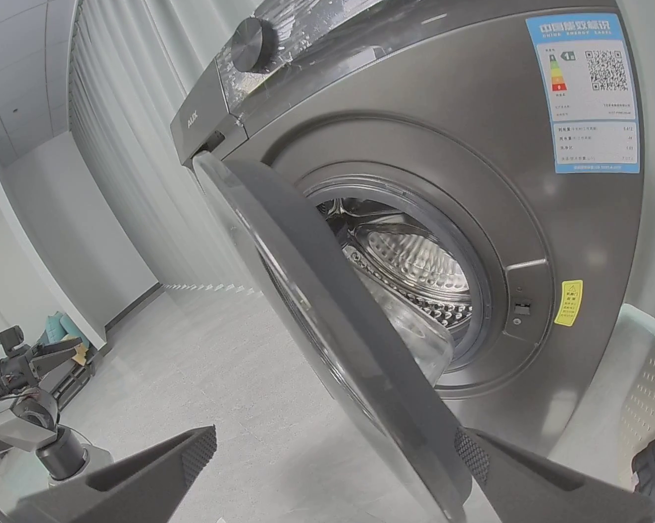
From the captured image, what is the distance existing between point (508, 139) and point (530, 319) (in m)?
0.177

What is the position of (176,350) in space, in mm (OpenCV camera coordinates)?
(-1022, 571, 1506)

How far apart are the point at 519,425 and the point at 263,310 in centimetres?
140.2

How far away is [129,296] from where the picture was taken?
3027mm

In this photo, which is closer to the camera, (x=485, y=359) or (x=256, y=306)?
(x=485, y=359)

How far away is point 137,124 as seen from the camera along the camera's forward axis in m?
1.426

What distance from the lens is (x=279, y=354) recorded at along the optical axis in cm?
106.3

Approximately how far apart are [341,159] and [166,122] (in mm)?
1529

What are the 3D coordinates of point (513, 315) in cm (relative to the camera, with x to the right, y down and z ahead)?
(19.6, 5.1, 23.0)

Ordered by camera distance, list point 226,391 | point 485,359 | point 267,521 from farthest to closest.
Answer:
point 226,391, point 267,521, point 485,359

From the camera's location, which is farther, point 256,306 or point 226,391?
point 256,306

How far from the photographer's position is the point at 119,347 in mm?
2118

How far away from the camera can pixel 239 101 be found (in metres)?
0.275

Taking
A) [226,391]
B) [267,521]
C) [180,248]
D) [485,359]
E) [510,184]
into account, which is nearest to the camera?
[510,184]

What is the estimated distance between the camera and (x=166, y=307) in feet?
8.247

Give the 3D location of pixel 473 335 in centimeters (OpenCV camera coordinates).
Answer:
(17.8, 8.6, 27.8)

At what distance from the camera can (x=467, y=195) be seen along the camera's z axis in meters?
0.207

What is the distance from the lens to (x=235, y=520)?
1.510 ft

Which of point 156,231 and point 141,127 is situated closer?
point 141,127

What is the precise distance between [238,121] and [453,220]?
27.7cm

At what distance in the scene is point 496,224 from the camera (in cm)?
20.2

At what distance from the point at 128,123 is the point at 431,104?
2187mm

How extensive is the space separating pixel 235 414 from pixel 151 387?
0.822m
